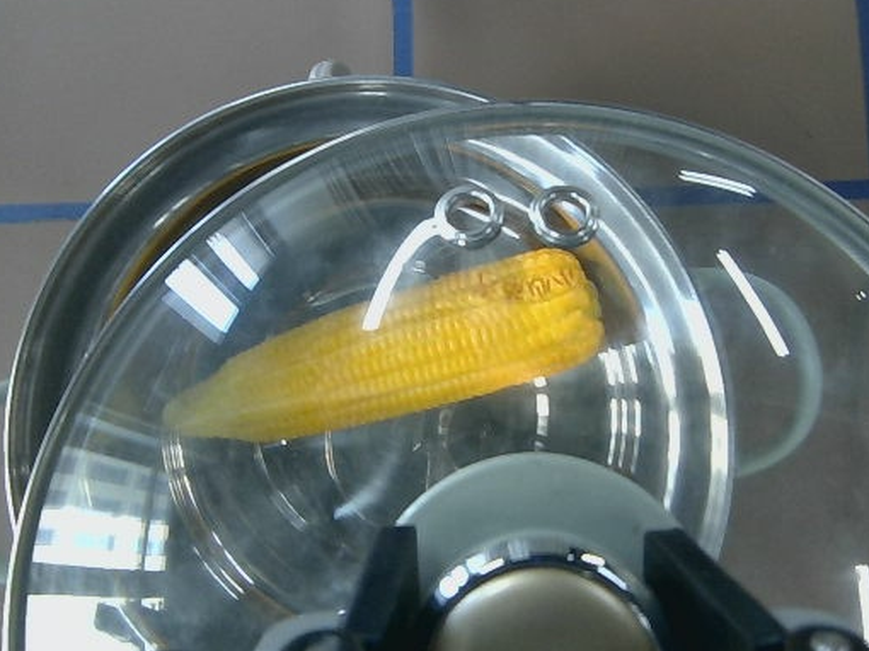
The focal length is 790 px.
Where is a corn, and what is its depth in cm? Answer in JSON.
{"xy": [500, 324], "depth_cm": 21.9}
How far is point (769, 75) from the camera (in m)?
0.402
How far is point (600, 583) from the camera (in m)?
0.130
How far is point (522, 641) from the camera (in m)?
0.124
